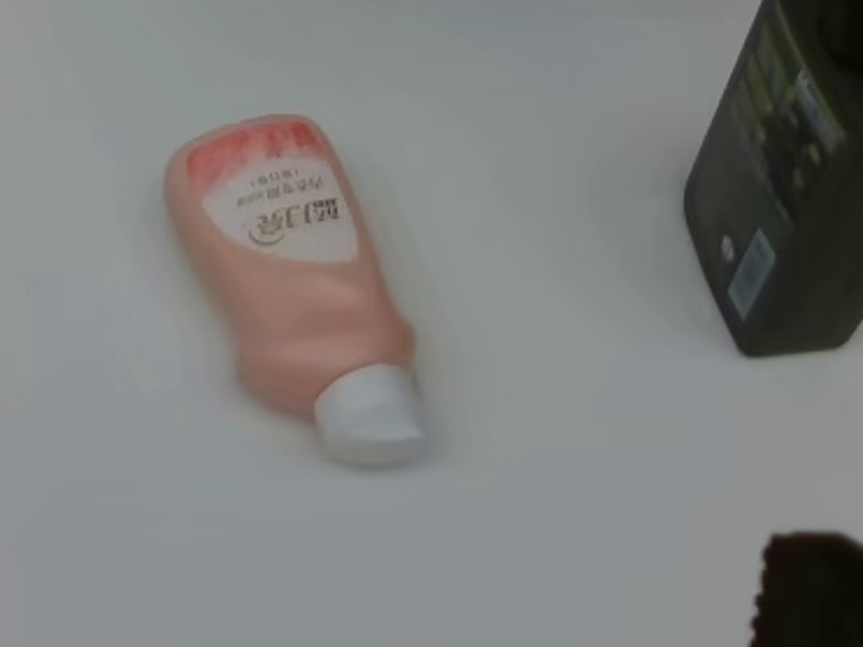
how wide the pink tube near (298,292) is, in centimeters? 4.8 centimeters, roughly.
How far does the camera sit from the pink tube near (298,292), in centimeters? Approximately 39.8 centimeters.
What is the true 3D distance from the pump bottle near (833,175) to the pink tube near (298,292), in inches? My estimate is 5.6 inches.
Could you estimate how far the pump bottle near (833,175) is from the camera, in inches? It's about 13.9 inches away.
